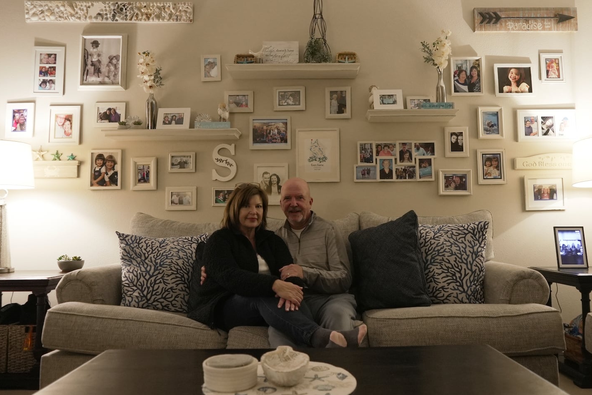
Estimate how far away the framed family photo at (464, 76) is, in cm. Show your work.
Endpoints: (466, 56), (466, 95)
Real size ~ 26.9 cm
Apparent size = 95 - 56 = 39 px
Focal length ~ 450 px
Distance = focal length * real size / apparent size = 450 * 26.9 / 39 = 310.4 cm
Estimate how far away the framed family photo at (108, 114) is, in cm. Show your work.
Endpoints: (95, 114), (125, 114)
Real size ~ 21.0 cm
Apparent size = 125 - 95 = 30 px
Distance = focal length * real size / apparent size = 450 * 21.0 / 30 = 315.0 cm
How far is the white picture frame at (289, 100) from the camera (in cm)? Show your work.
Endpoints: (274, 98), (305, 98)
Real size ~ 21.9 cm
Apparent size = 305 - 274 = 31 px
Distance = focal length * real size / apparent size = 450 * 21.9 / 31 = 317.9 cm
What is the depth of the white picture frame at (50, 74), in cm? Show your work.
Endpoints: (50, 46), (48, 95)
Real size ~ 34.7 cm
Apparent size = sqrt((50 - 48)**2 + (95 - 46)**2) = 49 px
Distance = focal length * real size / apparent size = 450 * 34.7 / 49 = 318.7 cm
